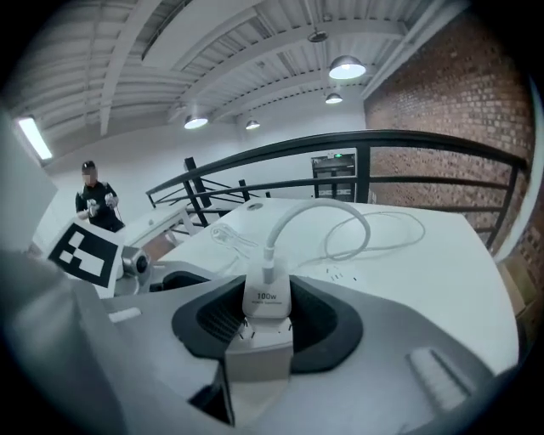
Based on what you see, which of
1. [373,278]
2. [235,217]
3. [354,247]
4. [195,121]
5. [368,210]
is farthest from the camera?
[195,121]

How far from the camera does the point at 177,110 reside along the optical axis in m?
2.303

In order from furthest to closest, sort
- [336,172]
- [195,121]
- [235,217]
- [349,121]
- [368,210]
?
[336,172], [349,121], [195,121], [235,217], [368,210]

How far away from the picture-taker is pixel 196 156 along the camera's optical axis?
3.690 metres

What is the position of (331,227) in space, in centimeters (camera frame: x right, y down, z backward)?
(14.3, 3.2, -28.9)

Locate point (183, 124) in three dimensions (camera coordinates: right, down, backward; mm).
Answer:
(-2719, -2765, -3026)

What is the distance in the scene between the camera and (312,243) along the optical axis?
0.257 m

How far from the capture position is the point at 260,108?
4.432 m

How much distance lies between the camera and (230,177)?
5095mm

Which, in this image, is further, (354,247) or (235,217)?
(235,217)

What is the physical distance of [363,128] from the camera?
355.5 cm

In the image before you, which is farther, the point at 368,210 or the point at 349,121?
the point at 349,121

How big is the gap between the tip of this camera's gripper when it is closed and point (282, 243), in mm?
174

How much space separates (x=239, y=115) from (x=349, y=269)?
6661 millimetres

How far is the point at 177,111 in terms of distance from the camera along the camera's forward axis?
232.2 centimetres

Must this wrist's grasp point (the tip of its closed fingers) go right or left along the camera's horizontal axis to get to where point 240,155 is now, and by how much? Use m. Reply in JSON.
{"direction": "left", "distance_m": 0.188}

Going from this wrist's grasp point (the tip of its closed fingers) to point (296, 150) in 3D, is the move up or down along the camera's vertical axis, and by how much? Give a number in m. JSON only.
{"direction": "up", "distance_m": 0.380}

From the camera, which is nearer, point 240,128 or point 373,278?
point 373,278

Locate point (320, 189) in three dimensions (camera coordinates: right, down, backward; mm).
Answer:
(2162, -1045, -5334)

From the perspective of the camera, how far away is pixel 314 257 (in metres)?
0.224

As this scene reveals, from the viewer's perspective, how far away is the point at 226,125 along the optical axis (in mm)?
4499

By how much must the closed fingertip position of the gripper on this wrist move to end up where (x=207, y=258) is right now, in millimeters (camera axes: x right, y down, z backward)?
(-146, 56, -177)

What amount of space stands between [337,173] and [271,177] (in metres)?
2.858

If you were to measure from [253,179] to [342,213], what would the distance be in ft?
20.112

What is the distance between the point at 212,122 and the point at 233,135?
115.5 centimetres

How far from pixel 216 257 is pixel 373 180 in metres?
0.750

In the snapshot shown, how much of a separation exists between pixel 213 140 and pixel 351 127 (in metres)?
5.078
